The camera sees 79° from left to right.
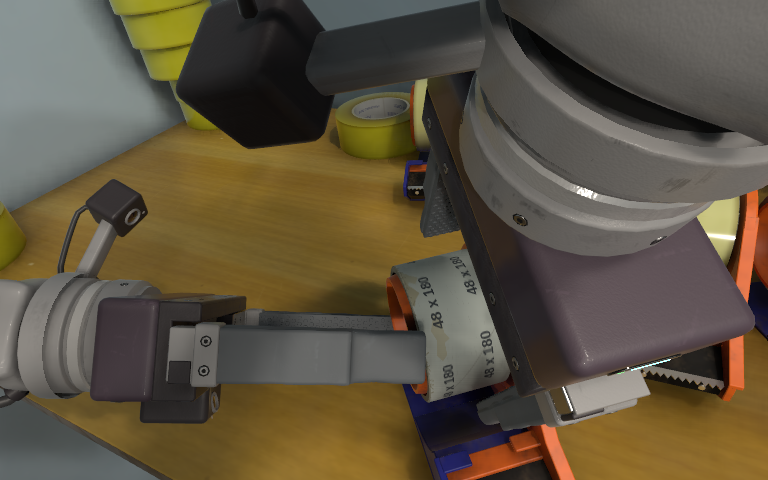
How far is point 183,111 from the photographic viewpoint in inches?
31.36

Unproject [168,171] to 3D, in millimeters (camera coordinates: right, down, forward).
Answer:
(-312, -99, 677)

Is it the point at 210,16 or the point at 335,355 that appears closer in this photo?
the point at 210,16

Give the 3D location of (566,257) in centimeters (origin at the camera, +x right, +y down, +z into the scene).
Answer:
(4.4, 0.4, 11.3)

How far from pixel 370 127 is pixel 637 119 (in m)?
0.547

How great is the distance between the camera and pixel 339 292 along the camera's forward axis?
0.427 m

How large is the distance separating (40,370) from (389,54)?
0.247 m

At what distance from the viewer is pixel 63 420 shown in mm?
353

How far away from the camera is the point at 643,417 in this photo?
300mm

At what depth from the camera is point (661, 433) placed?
0.953 feet

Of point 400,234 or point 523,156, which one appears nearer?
point 523,156

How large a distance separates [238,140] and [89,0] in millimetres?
756

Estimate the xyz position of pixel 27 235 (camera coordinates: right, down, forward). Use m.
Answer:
(-0.436, -0.005, 0.571)

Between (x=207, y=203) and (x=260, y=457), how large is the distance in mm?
368

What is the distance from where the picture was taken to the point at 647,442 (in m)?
0.287

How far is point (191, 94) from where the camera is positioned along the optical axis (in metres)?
0.091

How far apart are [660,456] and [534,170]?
0.884ft

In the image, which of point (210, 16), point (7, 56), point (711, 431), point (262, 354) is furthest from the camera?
point (7, 56)

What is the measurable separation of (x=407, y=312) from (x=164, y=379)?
0.123m

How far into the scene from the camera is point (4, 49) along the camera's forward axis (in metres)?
0.589

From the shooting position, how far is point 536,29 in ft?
0.240

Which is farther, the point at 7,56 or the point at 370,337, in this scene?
the point at 7,56

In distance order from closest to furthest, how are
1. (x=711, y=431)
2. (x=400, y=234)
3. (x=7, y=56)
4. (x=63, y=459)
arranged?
(x=711, y=431) < (x=400, y=234) < (x=7, y=56) < (x=63, y=459)
